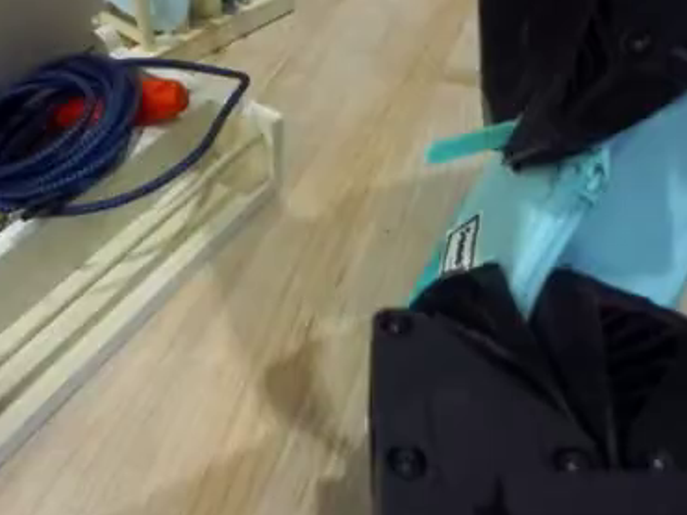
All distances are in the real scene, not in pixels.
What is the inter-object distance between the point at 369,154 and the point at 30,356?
18.6cm

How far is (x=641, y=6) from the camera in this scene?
15.3 centimetres

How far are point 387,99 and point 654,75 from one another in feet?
0.781

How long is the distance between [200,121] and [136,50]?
0.338 ft

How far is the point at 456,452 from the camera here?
0.124 m

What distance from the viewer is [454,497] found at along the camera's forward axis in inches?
4.54

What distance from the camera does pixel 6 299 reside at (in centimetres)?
24.6

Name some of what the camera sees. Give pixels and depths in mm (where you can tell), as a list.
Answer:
- blue cable (69, 115)
- cream tray (50, 297): 263 mm

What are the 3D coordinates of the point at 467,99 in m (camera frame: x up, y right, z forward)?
(0.093, 0.073, 0.390)

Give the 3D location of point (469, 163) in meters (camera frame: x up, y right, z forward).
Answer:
(0.049, 0.066, 0.349)

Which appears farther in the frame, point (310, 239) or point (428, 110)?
point (428, 110)

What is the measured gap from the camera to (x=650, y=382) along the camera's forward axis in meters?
0.152

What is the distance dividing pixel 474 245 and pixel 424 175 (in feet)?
0.459

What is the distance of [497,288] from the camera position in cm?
17.9

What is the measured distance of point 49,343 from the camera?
9.87 inches

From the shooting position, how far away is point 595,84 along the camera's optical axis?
0.171 m

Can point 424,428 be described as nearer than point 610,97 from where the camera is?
Yes

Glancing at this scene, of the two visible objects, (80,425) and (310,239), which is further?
(310,239)
